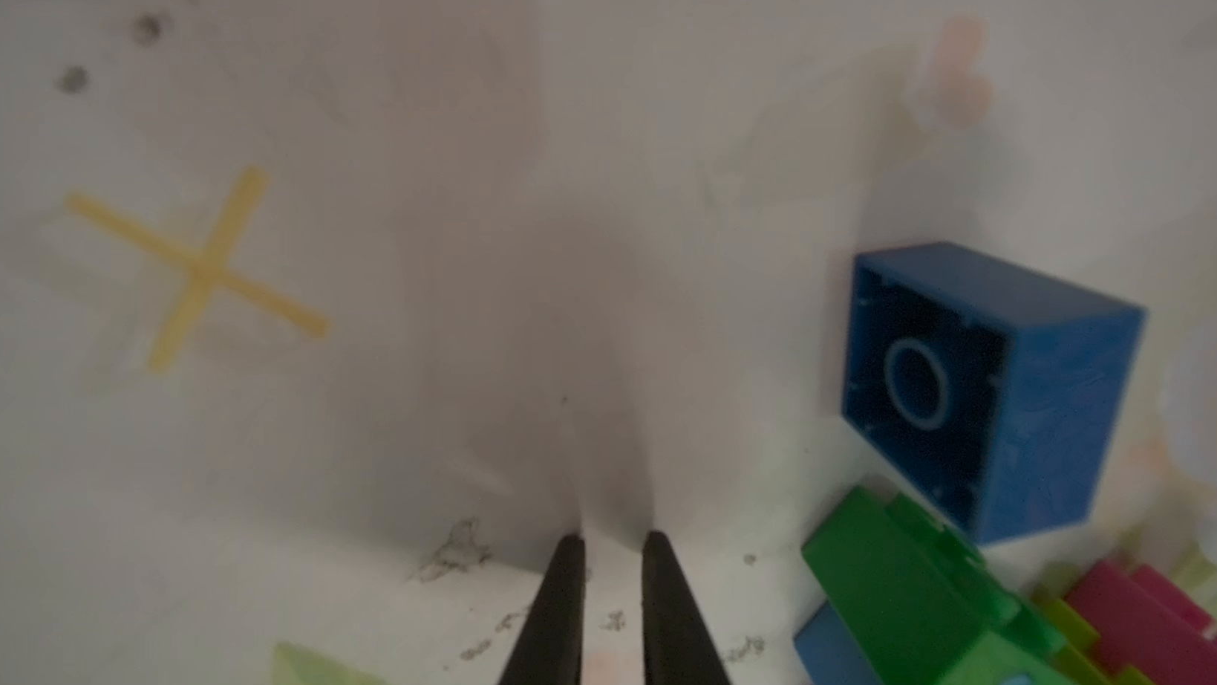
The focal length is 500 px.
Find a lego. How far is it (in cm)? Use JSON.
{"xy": [987, 354], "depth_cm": 7.5}
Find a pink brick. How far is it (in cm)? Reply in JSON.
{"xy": [1150, 614], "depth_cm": 11.8}
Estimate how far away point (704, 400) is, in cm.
9.4
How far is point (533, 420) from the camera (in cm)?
8.8
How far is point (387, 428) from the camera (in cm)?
8.4
